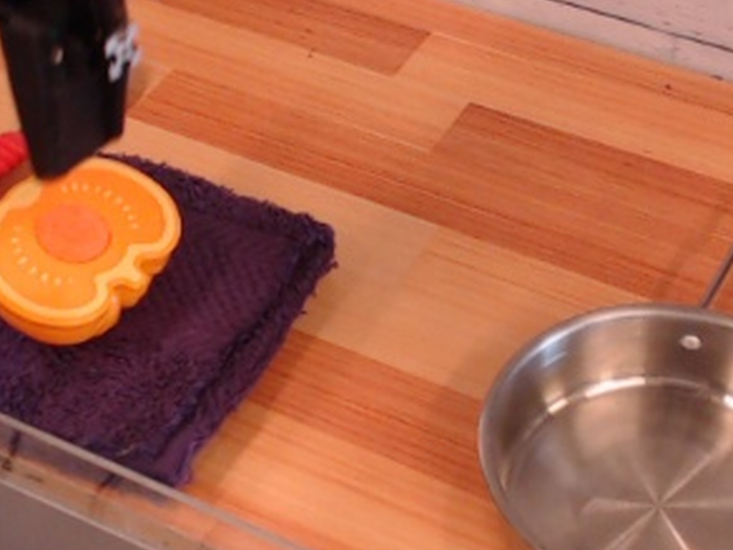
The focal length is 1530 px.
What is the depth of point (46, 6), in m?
0.351
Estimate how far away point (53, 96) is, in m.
0.360
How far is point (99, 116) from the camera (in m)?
0.391
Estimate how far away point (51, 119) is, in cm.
36.6
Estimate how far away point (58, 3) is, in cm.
35.0
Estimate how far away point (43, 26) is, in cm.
34.7
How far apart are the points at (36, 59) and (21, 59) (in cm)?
0.6
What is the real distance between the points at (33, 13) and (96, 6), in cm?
1.5
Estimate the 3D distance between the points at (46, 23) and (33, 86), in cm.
1.9
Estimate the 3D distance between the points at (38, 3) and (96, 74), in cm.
3.4
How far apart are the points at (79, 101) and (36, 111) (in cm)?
1.7
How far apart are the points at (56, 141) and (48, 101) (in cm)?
1.5
